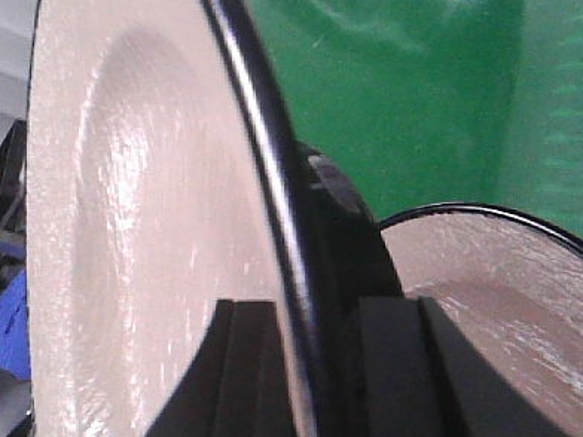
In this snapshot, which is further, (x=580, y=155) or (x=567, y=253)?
(x=580, y=155)

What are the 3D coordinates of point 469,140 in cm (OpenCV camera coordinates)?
(13.9, -6.1, 56.7)

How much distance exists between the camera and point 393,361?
0.093m

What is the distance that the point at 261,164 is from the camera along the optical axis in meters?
0.100

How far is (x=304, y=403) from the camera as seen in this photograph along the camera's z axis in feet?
0.285

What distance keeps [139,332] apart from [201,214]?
59 mm

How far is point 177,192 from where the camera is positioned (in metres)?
0.193

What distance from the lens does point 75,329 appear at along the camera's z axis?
0.797 ft

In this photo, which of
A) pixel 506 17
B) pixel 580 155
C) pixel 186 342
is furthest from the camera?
pixel 506 17

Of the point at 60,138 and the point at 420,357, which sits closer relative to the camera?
the point at 420,357

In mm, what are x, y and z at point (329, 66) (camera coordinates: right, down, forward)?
(39, -161, 763)

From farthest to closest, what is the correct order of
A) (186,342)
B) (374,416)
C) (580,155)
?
1. (580,155)
2. (186,342)
3. (374,416)

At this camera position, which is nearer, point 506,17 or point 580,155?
point 580,155

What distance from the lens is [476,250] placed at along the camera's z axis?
0.266 meters

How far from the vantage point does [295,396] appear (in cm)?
8.9

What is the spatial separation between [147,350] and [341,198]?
4.21 inches

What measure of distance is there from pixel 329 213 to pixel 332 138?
61.3 centimetres

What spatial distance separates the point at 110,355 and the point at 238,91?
0.151 metres

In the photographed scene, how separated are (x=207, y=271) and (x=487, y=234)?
0.389 ft

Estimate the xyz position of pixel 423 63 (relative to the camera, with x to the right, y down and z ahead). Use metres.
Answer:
(0.117, -0.138, 0.641)

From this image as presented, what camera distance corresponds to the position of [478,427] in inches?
3.15

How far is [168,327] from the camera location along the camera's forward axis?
0.682ft

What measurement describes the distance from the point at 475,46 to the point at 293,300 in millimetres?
543
